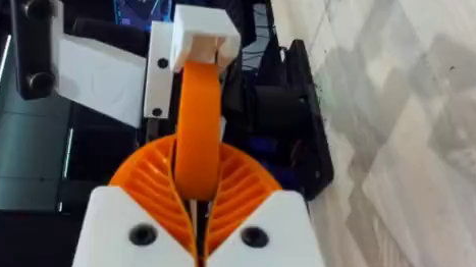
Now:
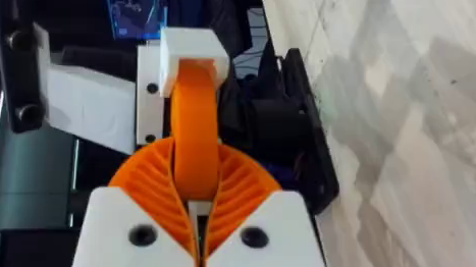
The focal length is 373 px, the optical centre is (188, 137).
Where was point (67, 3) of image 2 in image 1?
out of view
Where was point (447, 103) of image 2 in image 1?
[444, 91]
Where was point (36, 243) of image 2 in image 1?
[25, 225]
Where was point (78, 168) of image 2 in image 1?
[71, 158]
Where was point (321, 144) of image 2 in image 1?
[319, 131]
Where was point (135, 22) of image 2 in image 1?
[138, 14]
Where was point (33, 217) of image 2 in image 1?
[22, 201]
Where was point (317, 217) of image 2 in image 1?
[310, 202]
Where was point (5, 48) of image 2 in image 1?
[20, 15]
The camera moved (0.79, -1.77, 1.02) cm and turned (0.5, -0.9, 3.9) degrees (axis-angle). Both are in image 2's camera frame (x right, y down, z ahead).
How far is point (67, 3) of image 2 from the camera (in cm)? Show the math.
Same point in image 1: out of view, so can't triangulate
Depth ≈ 346.4 cm
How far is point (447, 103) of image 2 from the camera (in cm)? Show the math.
Same point in image 1: (444, 91)
Lens distortion: small
Corrected for the turn = (444, 91) rotated by (-0.5, 0.9, -3.9) degrees = (449, 76)
Parallax in y = 76 - 103 = -27 px
Pixels from centre = 76 - 137 = -61 px
Depth = (focal length × move down - pixels from centre × move ahead) / parallax = (373 × (-1.77) - (-61) × 1.02) / (-27) = (-660.21 - (-62.22)) / (-27) = -597.99 / (-27) = 22.1 cm
